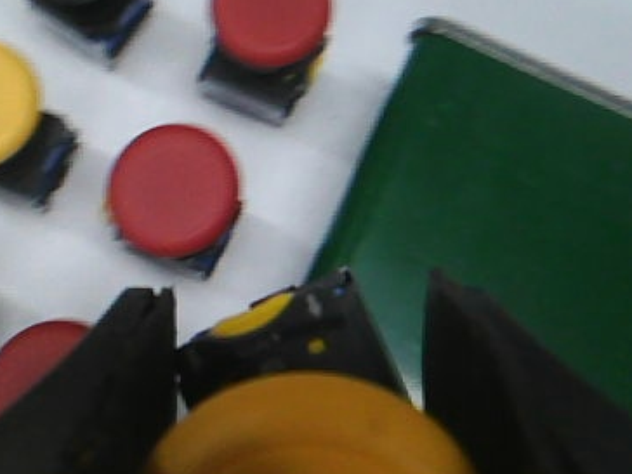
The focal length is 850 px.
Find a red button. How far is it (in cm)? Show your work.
Position in the image: (269, 0)
Opposite edges: (212, 8), (329, 8)
Size in the image = 329 - 212 = 117 px
True size ≈ 3.5 cm
Depth = focal length × true size / size in the image = 850 × 3.5 / 117 = 25.4 cm
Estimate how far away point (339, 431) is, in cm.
9.3
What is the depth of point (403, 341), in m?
0.243
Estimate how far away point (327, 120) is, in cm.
32.9
